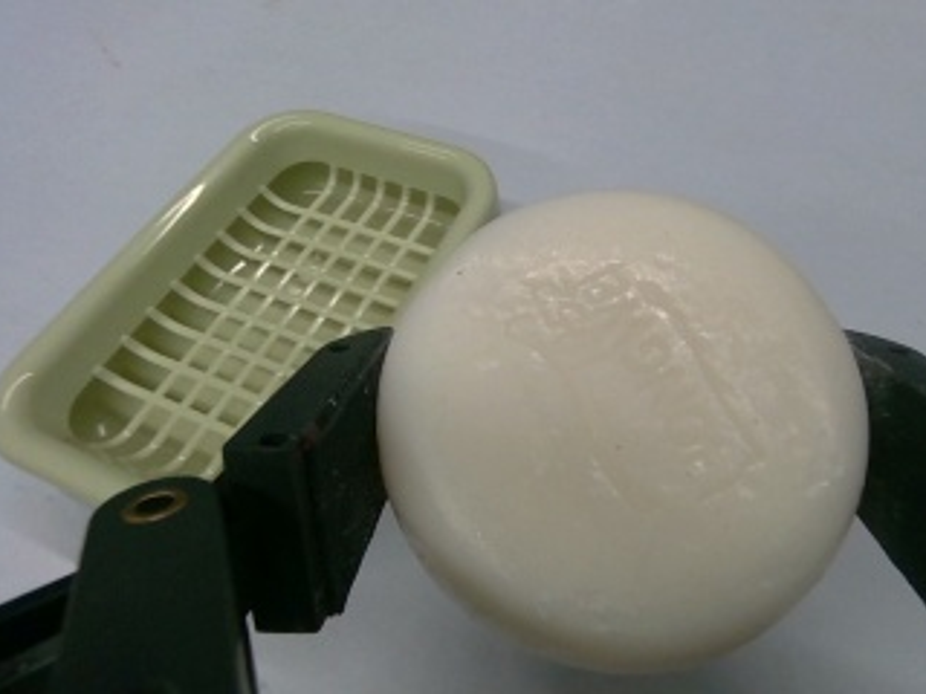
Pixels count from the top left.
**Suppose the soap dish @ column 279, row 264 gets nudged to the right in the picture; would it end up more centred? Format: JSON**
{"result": "yes"}

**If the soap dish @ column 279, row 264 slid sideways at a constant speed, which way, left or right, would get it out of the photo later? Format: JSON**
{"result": "right"}

